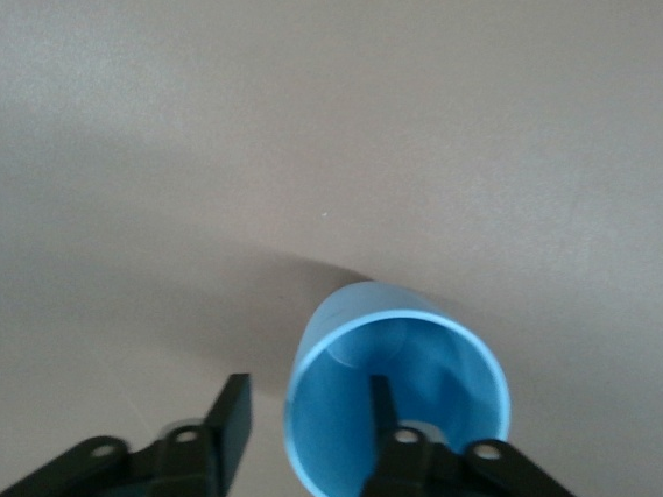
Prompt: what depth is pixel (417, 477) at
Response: Approx. 10.0 cm.

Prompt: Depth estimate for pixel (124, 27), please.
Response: Approx. 22.4 cm.

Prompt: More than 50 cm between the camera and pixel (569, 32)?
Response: Nope.

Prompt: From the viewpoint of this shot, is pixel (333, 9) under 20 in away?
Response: Yep.

